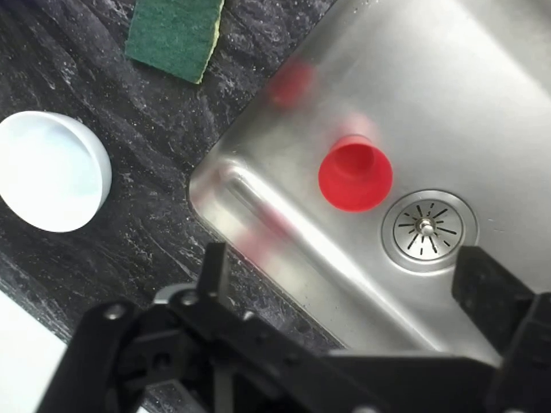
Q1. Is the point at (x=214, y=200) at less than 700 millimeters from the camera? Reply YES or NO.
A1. YES

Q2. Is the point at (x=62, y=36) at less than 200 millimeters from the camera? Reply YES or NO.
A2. NO

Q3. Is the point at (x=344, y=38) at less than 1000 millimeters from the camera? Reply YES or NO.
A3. YES

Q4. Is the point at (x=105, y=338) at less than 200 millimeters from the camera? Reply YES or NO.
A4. YES

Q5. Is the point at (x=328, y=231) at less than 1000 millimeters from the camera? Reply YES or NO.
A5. YES

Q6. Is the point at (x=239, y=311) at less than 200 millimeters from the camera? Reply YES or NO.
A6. NO

